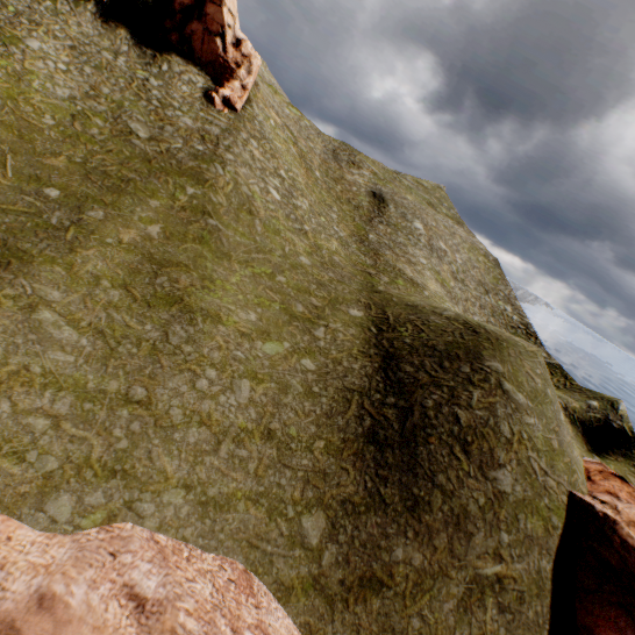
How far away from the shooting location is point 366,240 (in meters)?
42.3

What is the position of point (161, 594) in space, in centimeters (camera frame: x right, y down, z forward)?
(-522, 928, 1220)

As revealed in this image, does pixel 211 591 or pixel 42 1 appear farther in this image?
pixel 42 1

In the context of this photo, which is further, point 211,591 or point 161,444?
point 161,444

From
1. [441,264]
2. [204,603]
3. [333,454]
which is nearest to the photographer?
[204,603]

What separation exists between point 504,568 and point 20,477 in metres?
21.7

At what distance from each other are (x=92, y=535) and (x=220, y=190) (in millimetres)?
24512

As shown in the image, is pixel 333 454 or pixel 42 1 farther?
pixel 42 1

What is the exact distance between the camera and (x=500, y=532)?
18.9 metres

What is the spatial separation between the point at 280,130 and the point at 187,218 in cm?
2622

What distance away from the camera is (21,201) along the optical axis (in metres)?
21.0

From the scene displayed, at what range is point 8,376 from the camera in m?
14.9

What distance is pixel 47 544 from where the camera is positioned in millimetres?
12246

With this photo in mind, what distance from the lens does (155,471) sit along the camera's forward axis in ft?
50.9

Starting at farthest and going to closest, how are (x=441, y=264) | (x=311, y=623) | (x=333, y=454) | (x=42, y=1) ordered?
1. (x=441, y=264)
2. (x=42, y=1)
3. (x=333, y=454)
4. (x=311, y=623)

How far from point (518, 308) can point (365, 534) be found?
46.8 meters

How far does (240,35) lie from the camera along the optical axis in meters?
42.2

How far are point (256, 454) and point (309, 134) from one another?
174 ft

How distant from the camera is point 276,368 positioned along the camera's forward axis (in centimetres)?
2182

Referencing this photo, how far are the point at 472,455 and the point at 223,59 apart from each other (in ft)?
143

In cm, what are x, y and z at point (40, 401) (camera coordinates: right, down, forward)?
(-1117, 341, 1497)

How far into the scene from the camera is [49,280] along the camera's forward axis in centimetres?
1832

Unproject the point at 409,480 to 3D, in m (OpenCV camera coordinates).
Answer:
(4.82, 8.48, 19.04)
